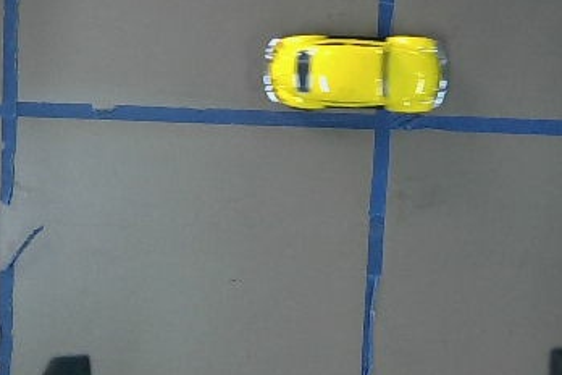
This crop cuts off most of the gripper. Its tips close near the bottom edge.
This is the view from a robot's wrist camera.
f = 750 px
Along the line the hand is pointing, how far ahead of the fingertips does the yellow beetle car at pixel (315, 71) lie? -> 12.1 in
